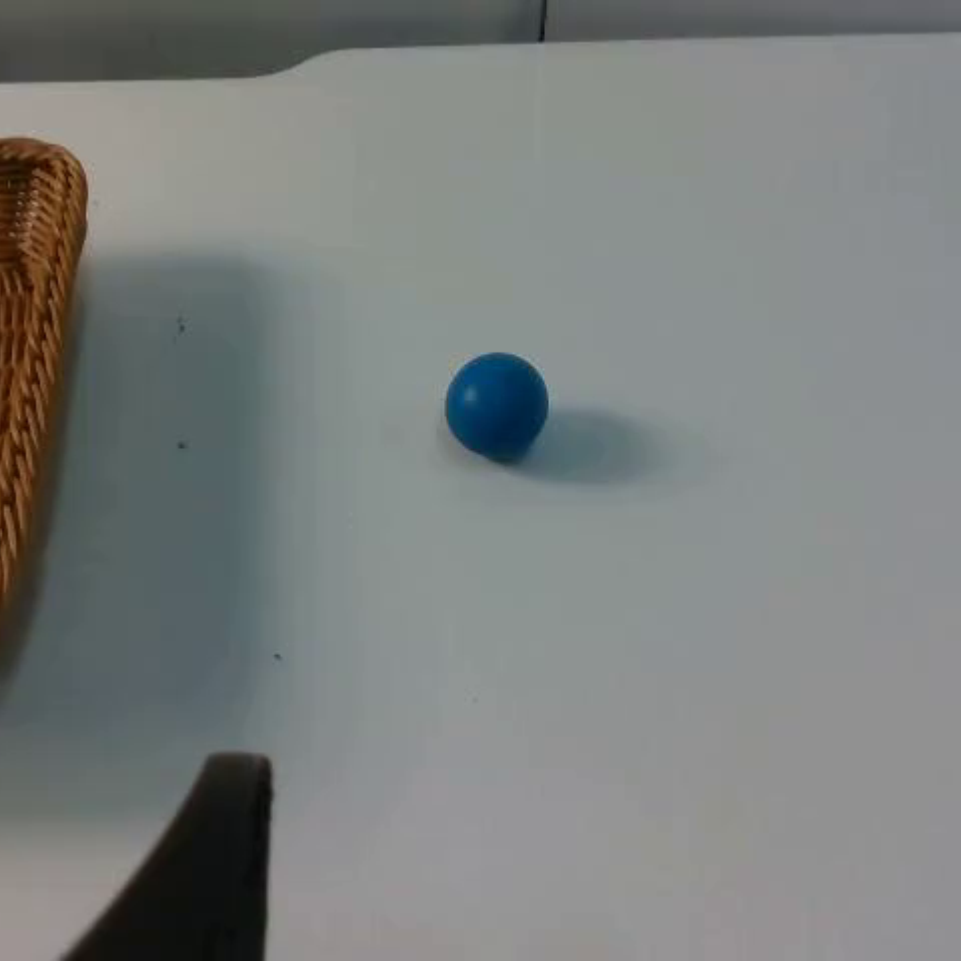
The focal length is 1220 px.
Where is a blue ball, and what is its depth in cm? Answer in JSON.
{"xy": [495, 399], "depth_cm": 49.6}
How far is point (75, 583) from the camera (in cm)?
49.2
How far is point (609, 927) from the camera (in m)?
0.392
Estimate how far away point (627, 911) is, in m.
0.395
